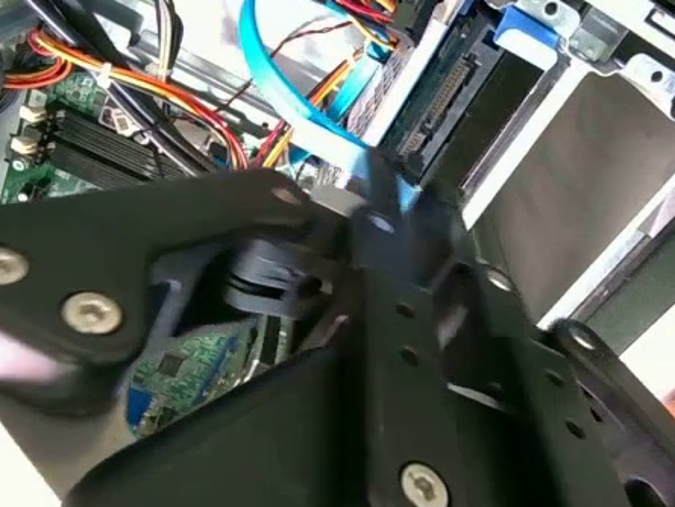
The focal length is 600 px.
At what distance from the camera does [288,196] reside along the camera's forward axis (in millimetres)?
113

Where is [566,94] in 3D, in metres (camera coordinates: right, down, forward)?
(0.065, -0.045, 0.166)

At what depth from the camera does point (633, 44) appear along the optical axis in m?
0.15

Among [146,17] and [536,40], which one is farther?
[146,17]

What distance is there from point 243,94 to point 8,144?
13.9 cm

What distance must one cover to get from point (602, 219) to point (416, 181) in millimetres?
83

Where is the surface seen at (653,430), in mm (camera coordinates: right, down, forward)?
(54, 30, 101)

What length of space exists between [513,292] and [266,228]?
53mm

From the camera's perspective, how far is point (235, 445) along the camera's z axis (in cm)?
7.0

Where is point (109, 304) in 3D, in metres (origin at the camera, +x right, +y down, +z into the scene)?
(-0.027, 0.006, 0.073)

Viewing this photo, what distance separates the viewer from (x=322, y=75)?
1.056 feet

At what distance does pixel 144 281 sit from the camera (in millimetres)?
80

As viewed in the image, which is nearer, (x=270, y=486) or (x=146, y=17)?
(x=270, y=486)

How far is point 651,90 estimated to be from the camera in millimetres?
159

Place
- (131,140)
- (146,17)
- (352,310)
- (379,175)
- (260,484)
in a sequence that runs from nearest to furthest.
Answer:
(260,484) → (352,310) → (379,175) → (146,17) → (131,140)

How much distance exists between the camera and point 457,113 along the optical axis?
172mm

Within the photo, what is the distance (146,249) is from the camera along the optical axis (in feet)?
0.28

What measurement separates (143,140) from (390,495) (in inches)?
11.36

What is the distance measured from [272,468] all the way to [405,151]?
0.13 m

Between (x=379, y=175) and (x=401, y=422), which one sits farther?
(x=379, y=175)

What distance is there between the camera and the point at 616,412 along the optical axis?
0.349 feet

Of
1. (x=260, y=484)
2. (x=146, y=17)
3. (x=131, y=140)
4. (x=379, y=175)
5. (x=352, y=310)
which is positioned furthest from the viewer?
(x=131, y=140)
